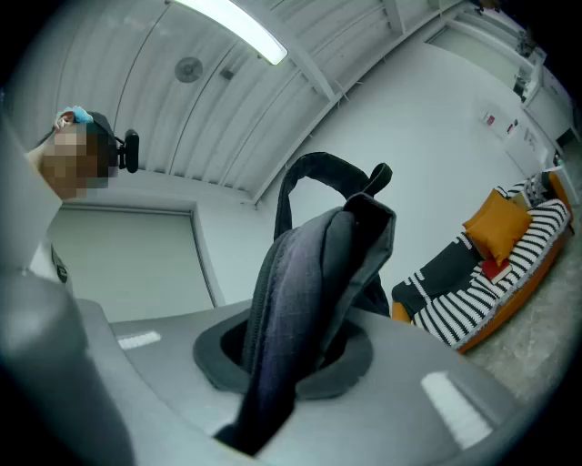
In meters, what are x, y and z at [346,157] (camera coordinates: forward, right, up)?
(1.598, 0.749, 0.956)

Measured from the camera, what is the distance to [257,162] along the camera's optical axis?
200.3 centimetres

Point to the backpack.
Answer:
(309, 274)

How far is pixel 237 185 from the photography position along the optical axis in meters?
2.14

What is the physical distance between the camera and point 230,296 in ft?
4.14

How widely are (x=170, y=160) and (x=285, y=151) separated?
157.7 centimetres

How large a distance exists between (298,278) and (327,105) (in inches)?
90.90

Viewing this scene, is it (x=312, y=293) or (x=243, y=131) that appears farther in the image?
(x=243, y=131)

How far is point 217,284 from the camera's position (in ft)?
4.10

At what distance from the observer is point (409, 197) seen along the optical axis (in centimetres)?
116.4

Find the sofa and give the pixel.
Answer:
(444, 317)

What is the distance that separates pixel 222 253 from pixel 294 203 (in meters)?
1.25

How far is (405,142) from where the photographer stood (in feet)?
3.72

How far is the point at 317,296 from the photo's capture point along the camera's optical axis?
0.221 feet

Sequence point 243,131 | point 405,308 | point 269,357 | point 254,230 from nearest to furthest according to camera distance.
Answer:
point 269,357
point 405,308
point 243,131
point 254,230

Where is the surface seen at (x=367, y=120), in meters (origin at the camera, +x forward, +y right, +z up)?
(1.380, 1.029, 1.442)

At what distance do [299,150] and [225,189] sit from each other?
1353 millimetres

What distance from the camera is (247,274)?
5.093 ft

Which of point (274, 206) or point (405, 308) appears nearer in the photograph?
point (405, 308)
